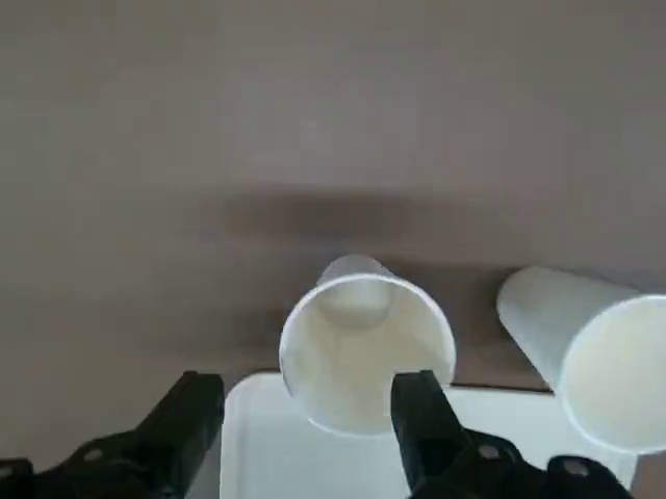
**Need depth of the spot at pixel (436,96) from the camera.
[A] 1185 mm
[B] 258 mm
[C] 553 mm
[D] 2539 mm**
[B]

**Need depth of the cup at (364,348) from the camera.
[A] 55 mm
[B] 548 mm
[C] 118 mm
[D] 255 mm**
[D]

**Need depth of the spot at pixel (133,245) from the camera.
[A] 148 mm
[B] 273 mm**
[B]

